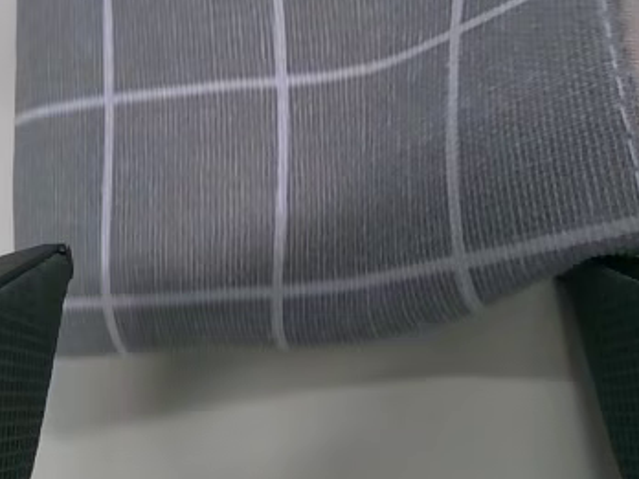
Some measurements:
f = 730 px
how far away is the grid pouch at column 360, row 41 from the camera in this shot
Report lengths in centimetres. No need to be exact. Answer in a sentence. Along the camera's viewing axis, the grid pouch at column 360, row 41 is 11 cm out.
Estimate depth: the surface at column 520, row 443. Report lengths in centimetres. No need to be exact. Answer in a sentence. Seen from the camera, the surface at column 520, row 443 lies at a depth of 10 cm.
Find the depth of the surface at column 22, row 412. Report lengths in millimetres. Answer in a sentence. The surface at column 22, row 412 sits 82 mm from the camera.
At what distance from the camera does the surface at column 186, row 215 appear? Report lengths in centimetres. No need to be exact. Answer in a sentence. The depth of the surface at column 186, row 215 is 11 cm.
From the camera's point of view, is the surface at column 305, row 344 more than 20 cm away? no
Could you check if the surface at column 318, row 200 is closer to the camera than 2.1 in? no
